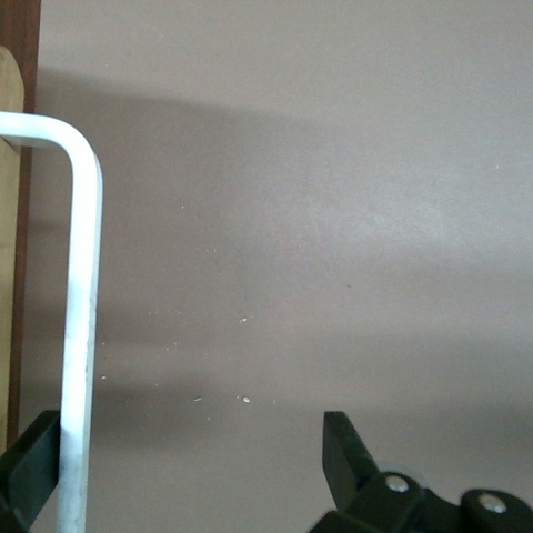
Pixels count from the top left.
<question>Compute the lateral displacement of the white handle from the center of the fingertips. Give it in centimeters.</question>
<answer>5.1 cm to the left</answer>
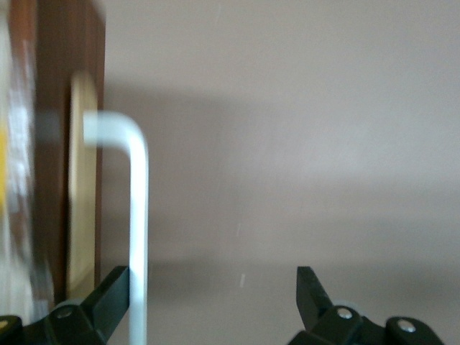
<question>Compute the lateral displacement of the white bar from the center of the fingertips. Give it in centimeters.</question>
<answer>5.5 cm to the left</answer>
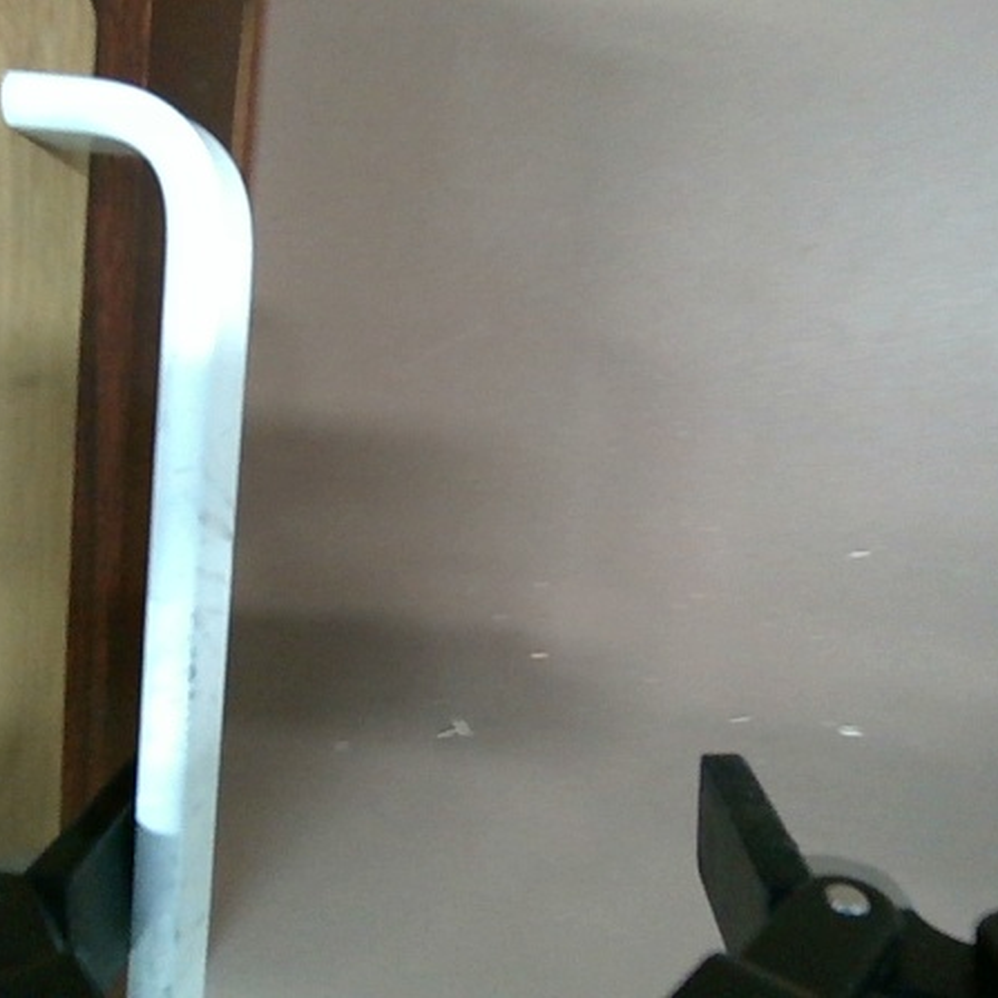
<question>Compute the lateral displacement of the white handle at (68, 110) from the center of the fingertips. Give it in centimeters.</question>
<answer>5.0 cm to the left</answer>
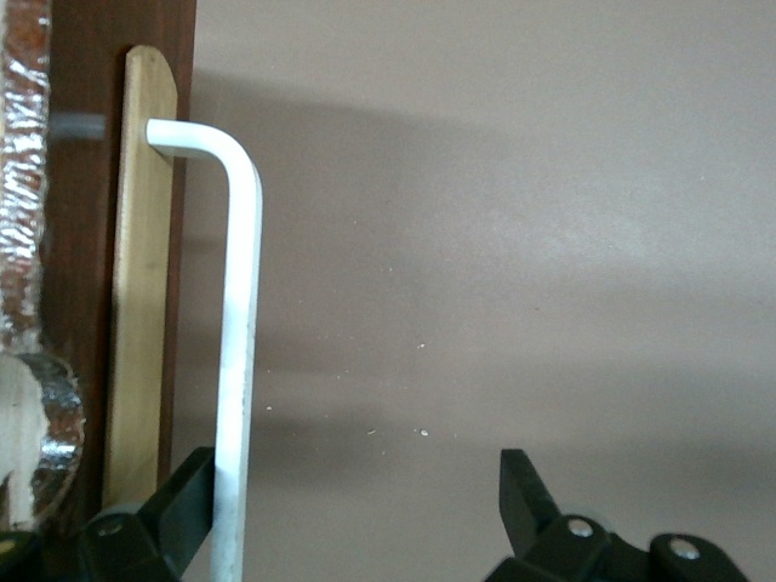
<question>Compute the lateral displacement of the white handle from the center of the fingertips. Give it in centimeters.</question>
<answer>5.1 cm to the left</answer>
